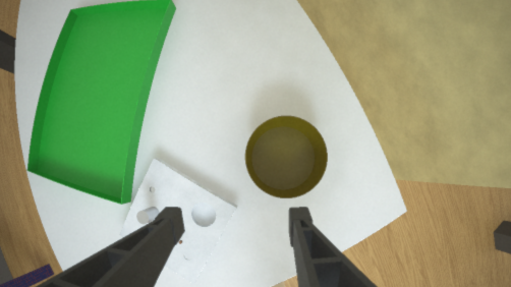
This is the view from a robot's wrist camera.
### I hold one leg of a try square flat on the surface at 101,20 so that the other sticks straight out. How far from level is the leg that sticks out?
About 90 degrees.

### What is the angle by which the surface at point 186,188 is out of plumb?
About 90 degrees.

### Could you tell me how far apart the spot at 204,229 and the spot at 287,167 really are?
About 17.0 centimeters.

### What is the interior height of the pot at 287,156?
About 5.5 centimeters.

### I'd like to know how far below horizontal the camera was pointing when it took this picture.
About 85 degrees.

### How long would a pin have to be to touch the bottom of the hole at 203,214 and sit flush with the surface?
About 1.2 centimeters.

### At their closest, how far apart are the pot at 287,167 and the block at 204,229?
About 5.3 centimeters.

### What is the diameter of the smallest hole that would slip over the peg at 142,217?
About 2.2 centimeters.

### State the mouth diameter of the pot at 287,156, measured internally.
About 11.6 centimeters.

